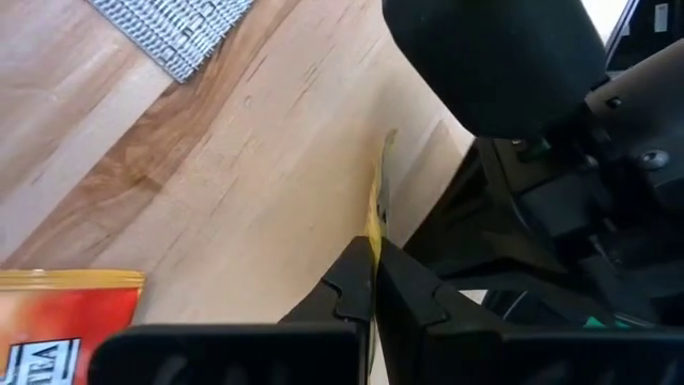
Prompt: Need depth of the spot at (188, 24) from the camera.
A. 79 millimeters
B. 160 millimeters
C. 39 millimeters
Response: A

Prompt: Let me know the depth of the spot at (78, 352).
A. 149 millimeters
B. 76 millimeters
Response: B

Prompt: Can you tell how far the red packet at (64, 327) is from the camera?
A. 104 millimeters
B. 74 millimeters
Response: B

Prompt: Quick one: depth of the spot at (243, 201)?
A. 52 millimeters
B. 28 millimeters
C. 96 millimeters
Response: C

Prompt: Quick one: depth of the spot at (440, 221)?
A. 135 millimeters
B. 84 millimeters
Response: A

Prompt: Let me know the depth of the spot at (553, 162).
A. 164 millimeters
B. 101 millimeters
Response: B

